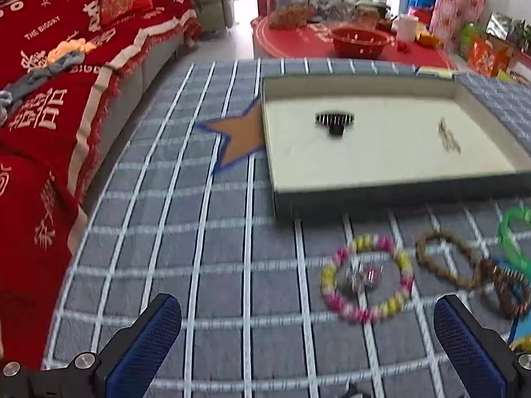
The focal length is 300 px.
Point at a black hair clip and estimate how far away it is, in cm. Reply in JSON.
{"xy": [334, 121], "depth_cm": 31.9}
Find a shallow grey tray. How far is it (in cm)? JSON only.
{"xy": [402, 195], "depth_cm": 24.4}
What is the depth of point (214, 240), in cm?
23.3
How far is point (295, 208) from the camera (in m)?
0.236
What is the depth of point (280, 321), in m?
0.191
